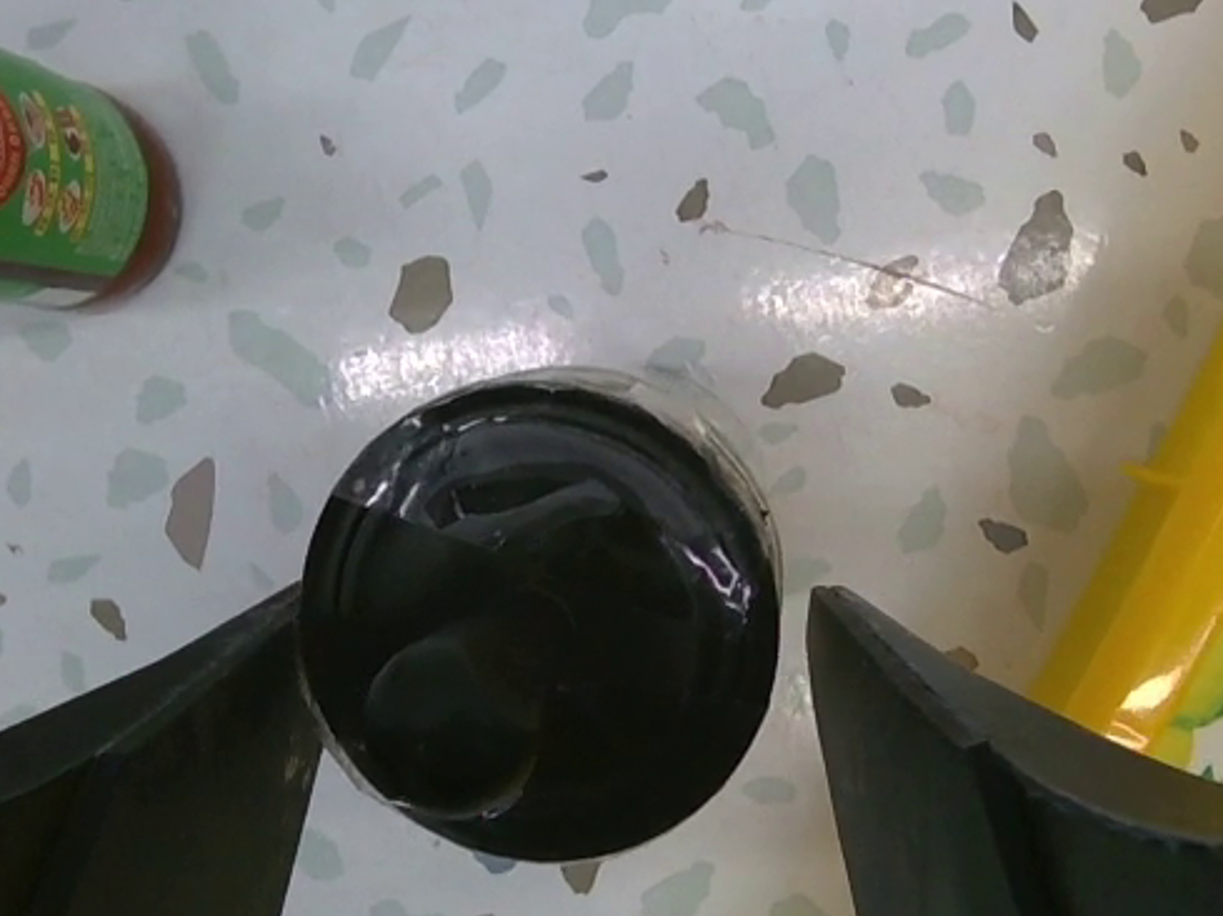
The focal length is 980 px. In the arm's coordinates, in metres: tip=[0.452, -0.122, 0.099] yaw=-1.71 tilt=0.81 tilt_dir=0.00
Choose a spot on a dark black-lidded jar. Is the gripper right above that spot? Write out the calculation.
Dark black-lidded jar: pixel (541, 609)
Spot straight below the gripper: (572, 604)
Gap right in the image ≈ 0.003 m
Gap up in the image ≈ 0.006 m
Image right, in the arm's axes = (cos(yaw), sin(yaw)) = (cos(-1.71), sin(-1.71)) = (-0.139, -0.990)
Image up, in the arm's axes = (-sin(yaw), cos(yaw)) = (0.990, -0.139)
Move = gap right * image right + gap up * image up = 0.003 * (-0.139, -0.990) + 0.006 * (0.990, -0.139) = (0.006, -0.004) m
New position = tip + move = (0.452, -0.122) + (0.006, -0.004) = (0.458, -0.126) m
Length of the move = sqrt(0.006^2 + (-0.004)^2) = 0.007 m
Lined up (within 0.02 m)? 0.007 < 0.02, so yes
